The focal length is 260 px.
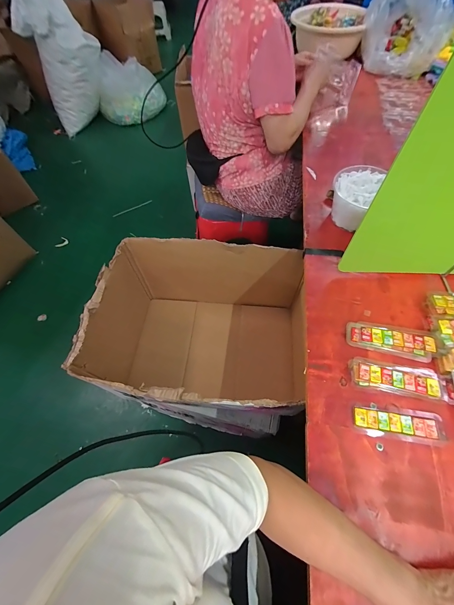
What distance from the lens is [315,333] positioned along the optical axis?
49.2 cm

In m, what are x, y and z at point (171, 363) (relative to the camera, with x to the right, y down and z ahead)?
(-0.176, 0.192, 0.818)

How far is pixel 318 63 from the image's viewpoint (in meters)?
0.797

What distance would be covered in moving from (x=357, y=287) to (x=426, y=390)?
21.5 centimetres

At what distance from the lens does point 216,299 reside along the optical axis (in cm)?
92.6

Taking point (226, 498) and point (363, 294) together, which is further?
point (363, 294)

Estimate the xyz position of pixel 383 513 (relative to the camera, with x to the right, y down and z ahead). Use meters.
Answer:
(0.215, 0.291, 0.359)

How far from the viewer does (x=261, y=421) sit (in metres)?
0.756

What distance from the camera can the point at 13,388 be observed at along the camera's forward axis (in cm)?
142.2

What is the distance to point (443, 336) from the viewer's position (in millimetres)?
452

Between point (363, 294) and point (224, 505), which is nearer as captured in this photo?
point (224, 505)

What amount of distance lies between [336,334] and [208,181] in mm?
853

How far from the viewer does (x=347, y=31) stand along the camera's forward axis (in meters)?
1.059

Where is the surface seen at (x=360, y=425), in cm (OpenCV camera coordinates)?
(20.7, 19.2, 40.5)

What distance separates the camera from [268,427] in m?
0.748

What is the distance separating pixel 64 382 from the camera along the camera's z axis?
5.188ft

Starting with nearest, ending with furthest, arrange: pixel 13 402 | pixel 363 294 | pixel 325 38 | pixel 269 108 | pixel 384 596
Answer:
pixel 384 596, pixel 363 294, pixel 269 108, pixel 325 38, pixel 13 402

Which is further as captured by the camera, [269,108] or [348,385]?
[269,108]

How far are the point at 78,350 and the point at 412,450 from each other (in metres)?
0.624

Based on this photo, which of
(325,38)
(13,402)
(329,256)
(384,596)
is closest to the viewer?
(384,596)

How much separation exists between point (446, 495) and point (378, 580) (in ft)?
0.509

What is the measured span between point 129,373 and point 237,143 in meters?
0.787

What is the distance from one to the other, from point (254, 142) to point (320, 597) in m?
0.998
